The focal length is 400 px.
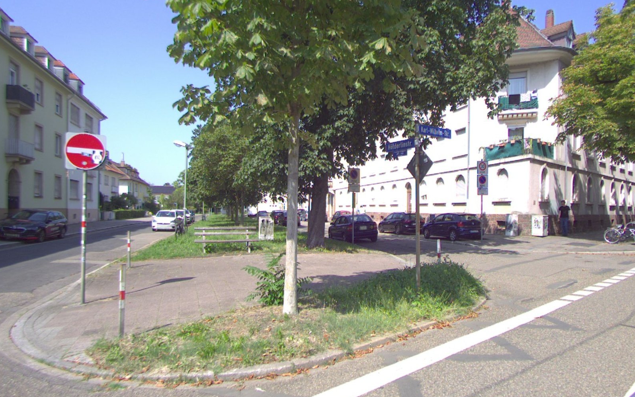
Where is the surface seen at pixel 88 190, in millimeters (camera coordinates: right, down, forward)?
(-23258, -771, 40090)

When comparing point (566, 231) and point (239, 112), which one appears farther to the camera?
point (566, 231)

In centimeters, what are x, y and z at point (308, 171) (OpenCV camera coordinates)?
(-26, -77, 1164)

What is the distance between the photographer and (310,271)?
9261 millimetres

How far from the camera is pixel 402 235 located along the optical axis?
76.9 feet

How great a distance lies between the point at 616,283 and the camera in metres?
8.38

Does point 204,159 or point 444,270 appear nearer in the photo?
point 444,270

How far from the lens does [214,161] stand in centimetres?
2310

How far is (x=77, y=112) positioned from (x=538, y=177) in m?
38.0

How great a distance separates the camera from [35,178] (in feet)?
93.1

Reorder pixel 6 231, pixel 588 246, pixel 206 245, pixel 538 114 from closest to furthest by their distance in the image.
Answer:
pixel 206 245
pixel 588 246
pixel 6 231
pixel 538 114

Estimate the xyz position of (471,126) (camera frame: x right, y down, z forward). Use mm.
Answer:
(9753, -4412, 25204)

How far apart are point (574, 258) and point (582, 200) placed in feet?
49.9

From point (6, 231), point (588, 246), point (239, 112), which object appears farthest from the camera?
point (6, 231)

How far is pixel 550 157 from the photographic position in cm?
2181

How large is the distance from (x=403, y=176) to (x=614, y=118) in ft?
59.8

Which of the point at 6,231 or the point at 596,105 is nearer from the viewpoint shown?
the point at 596,105

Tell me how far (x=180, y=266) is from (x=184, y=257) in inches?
74.5

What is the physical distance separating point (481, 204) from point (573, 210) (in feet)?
15.5

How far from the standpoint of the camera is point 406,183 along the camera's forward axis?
1332 inches

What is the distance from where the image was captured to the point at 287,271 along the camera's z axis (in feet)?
30.1

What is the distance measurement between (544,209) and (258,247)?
54.3 feet

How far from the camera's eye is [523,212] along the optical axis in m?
20.8
